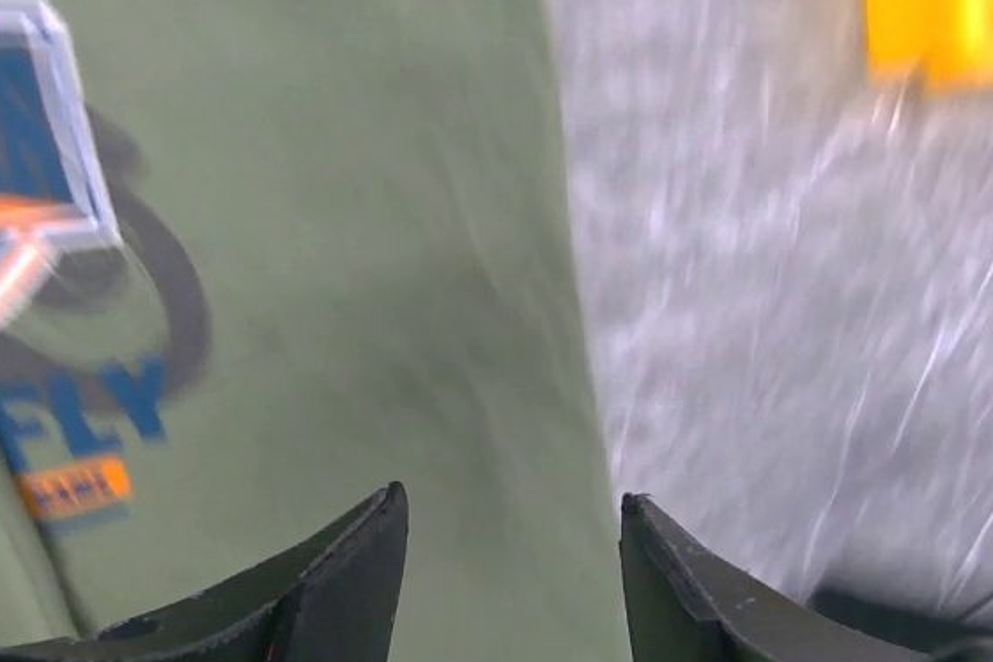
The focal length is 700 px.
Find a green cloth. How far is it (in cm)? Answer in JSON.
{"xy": [354, 163], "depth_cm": 24.4}
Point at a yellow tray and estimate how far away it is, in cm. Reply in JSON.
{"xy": [969, 39], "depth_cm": 29.8}
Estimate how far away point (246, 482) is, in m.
0.244
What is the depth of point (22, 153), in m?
0.200
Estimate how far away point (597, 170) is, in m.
0.290
